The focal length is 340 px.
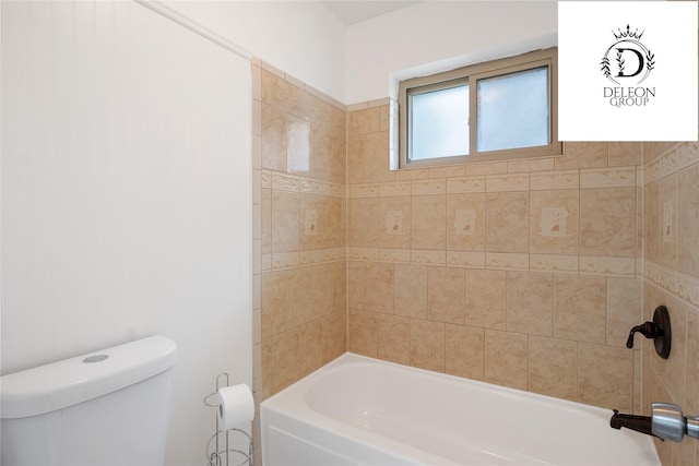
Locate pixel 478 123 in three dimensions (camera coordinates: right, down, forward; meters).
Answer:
(0.73, -0.62, 1.93)

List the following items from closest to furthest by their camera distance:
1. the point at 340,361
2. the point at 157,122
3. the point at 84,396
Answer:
the point at 84,396, the point at 157,122, the point at 340,361

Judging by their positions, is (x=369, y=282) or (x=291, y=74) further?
(x=369, y=282)

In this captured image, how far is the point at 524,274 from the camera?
1.68 meters

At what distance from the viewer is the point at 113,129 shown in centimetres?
104

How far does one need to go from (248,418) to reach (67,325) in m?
0.63

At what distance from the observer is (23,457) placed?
76 cm

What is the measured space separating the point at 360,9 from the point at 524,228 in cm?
154

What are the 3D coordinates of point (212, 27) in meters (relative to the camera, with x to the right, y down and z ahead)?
(-0.54, -0.81, 1.34)

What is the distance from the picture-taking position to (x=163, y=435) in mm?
1016

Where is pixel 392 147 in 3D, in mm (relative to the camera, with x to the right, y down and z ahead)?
(263, -520, 2080)

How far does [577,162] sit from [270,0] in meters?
1.61

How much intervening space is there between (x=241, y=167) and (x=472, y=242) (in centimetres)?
121

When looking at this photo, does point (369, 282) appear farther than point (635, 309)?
Yes

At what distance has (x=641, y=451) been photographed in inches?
50.8

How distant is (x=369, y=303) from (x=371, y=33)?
1.66m

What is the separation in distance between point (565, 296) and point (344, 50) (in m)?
1.87

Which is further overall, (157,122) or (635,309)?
(635,309)

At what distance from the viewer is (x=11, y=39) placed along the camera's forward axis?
2.80ft

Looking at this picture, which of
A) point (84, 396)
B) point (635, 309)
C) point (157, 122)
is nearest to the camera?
point (84, 396)

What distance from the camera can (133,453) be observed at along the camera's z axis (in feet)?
3.08

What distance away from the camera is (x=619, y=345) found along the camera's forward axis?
150cm

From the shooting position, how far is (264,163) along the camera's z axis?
1577 mm
